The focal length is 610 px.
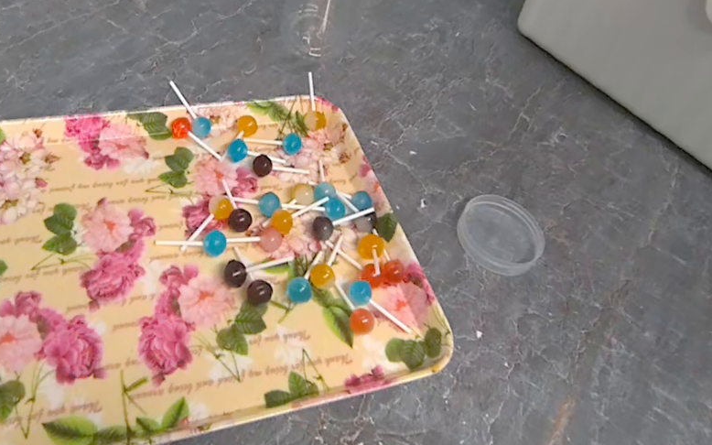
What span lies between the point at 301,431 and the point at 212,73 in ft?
0.893

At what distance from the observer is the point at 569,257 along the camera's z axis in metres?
0.455

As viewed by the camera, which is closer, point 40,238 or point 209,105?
point 40,238

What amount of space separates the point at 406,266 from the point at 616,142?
0.846 ft

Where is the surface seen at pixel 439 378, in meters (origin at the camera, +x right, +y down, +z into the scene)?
(0.043, 0.079, 0.368)

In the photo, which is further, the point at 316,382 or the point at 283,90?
the point at 283,90

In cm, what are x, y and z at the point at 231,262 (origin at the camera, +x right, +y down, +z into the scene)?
(-7.4, 2.1, 35.5)

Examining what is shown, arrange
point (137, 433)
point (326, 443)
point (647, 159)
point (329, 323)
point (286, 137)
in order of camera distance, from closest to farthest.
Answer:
point (137, 433), point (326, 443), point (329, 323), point (286, 137), point (647, 159)

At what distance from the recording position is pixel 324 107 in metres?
0.461

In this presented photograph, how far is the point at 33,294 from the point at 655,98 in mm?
504

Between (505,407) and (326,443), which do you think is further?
(505,407)

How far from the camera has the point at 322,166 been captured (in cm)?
43.8

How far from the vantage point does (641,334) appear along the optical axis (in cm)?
43.1

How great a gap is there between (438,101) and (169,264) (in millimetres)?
274

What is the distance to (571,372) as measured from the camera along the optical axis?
398 mm

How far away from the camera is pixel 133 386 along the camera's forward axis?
0.307 m

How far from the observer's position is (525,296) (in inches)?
16.66

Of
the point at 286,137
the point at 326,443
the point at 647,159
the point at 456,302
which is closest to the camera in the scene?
the point at 326,443

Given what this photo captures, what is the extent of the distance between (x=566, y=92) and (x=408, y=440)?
1.182 feet

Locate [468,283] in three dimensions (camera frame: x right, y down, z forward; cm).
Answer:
(6.7, 3.4, 41.7)

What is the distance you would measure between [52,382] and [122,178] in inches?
5.22

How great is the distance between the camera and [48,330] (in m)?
0.310

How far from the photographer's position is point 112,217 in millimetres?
361
